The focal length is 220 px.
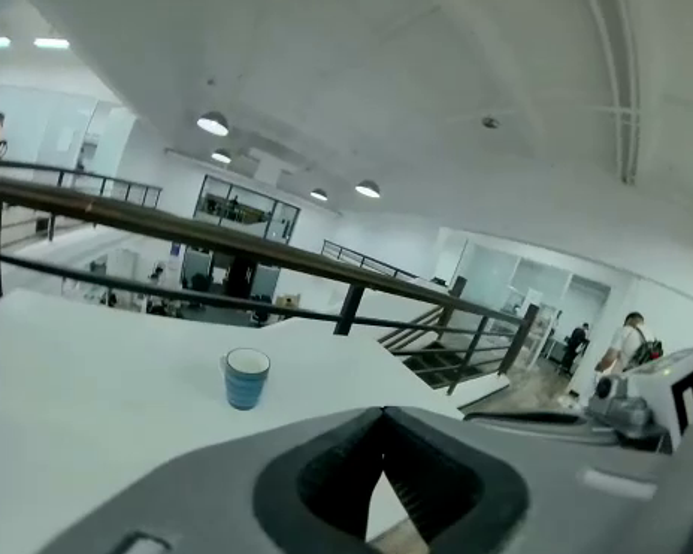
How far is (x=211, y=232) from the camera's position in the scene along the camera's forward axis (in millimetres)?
645

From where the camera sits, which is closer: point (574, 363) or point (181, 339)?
point (181, 339)

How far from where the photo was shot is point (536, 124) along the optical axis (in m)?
2.141

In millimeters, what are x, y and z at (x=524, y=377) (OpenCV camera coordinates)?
(3262, 1822, 3112)

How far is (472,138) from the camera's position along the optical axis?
121.19 inches

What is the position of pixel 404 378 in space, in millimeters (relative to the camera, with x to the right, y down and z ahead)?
(183, 334, 674)

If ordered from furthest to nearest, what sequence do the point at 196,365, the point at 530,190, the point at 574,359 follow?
the point at 574,359 → the point at 530,190 → the point at 196,365

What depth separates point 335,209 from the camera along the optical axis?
642.5 cm

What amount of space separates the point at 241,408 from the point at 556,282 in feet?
19.197

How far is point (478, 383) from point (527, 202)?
3014mm

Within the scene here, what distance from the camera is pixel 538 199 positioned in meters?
2.807

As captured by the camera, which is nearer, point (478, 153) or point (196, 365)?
point (196, 365)

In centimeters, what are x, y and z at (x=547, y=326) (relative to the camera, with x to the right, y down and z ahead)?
(424.1, 97.6, 358.1)

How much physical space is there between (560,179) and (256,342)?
172.71 inches

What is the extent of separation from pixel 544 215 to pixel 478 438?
421.5 centimetres

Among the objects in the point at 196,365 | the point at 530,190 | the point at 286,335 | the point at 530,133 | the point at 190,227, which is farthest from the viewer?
the point at 530,190

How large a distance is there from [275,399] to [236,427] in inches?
4.44

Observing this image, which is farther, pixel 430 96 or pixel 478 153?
pixel 478 153

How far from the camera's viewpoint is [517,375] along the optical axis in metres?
3.095

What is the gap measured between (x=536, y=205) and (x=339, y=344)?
3.951 m

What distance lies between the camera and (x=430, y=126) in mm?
3278

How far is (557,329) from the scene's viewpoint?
13.197ft

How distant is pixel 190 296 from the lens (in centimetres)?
73.3
